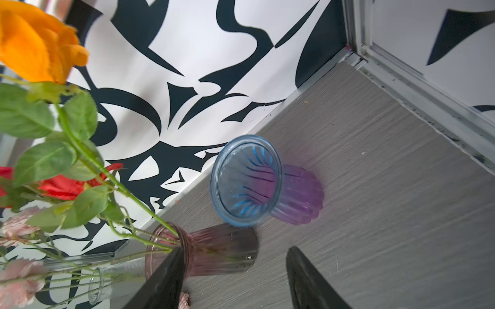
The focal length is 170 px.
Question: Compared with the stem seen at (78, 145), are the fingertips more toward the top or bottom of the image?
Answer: bottom

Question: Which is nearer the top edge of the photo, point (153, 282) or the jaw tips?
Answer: the jaw tips

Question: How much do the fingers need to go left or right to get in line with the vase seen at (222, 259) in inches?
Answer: left by 1.0 inches

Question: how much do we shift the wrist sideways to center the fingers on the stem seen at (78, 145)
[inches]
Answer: left by 6.6 inches

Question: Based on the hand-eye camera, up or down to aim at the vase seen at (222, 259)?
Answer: down

